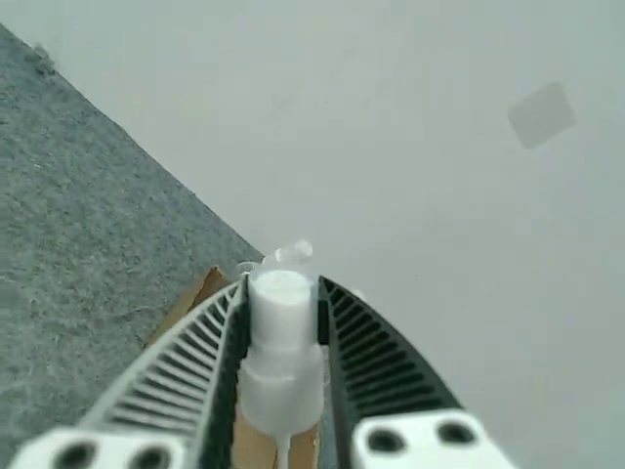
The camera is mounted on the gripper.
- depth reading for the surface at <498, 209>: 0.570 m.
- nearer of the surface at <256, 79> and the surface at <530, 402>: The surface at <256, 79>.
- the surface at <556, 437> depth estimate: 0.802 m.
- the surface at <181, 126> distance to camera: 0.518 m.
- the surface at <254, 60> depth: 0.481 m.
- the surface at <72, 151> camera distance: 0.429 m.
